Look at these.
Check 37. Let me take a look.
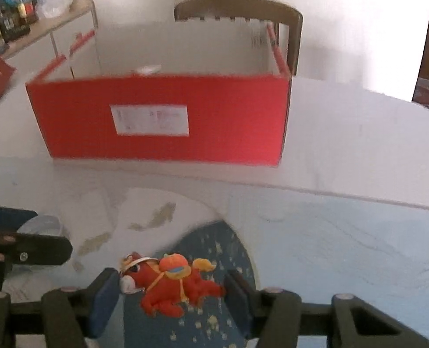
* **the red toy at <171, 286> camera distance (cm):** 13.1
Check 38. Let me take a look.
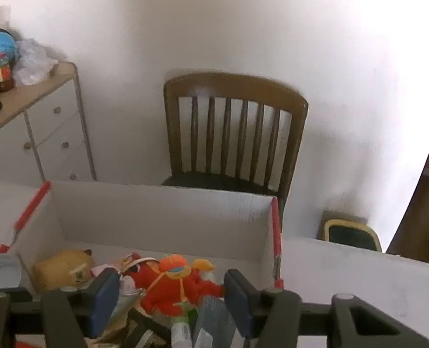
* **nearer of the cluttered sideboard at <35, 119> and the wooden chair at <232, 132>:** cluttered sideboard
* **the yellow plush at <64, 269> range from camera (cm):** 32.8
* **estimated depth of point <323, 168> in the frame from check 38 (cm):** 111.9
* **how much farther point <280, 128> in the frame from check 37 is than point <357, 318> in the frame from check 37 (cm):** 24.4
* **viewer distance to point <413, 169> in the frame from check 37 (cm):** 35.7
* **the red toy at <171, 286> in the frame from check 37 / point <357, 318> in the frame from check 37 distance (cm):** 7.9
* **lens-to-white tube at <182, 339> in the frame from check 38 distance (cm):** 24.9
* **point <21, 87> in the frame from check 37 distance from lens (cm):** 57.2
